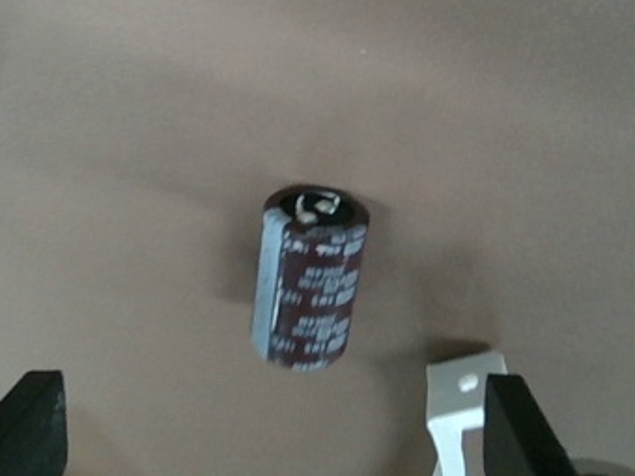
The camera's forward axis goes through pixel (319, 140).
xyz of the capacitor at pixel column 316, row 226 relative to the camera, in centimeters, axes x right, y down, z forward. -> (-0.1, 2.4, 19.8)
